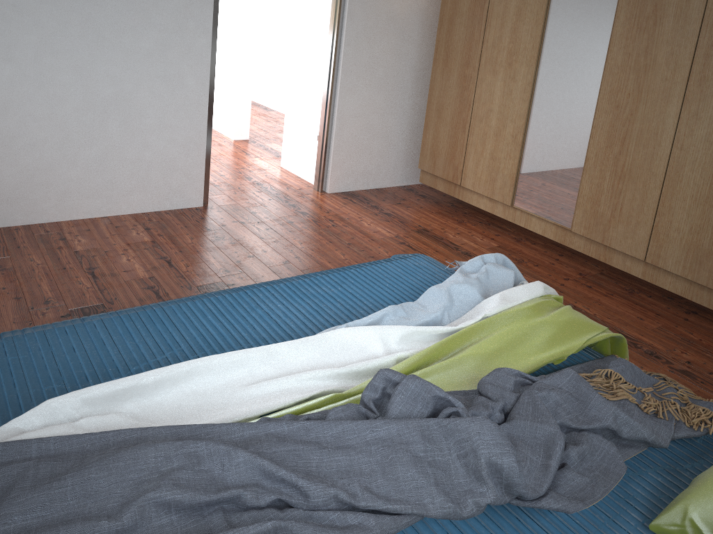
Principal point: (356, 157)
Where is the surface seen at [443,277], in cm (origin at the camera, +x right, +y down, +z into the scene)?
(35, 49, 245)

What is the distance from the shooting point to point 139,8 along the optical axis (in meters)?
3.29

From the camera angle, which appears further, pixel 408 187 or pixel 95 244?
pixel 408 187

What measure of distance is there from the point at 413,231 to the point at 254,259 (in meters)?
1.10

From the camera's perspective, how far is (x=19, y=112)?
3087mm

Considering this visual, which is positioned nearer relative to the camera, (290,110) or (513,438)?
(513,438)

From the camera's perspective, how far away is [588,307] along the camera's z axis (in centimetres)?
301

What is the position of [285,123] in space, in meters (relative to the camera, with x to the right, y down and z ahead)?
(-0.57, -0.27, 4.84)

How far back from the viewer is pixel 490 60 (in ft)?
12.6

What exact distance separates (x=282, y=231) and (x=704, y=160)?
2.22 m

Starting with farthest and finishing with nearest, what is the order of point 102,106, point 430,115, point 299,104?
point 299,104
point 430,115
point 102,106

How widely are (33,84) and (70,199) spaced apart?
657 mm

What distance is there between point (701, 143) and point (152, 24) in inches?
113

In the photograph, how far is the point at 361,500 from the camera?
1.11 m

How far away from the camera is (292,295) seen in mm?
2158

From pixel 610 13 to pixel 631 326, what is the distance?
159cm

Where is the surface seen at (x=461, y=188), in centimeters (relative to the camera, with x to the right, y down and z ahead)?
(72, 21, 415)

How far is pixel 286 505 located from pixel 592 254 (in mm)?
2672

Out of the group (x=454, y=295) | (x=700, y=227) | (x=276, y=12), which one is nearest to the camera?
(x=454, y=295)

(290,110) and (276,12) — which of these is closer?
(290,110)

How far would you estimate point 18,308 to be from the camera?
243cm

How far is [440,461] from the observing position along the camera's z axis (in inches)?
47.9

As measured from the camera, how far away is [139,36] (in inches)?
131
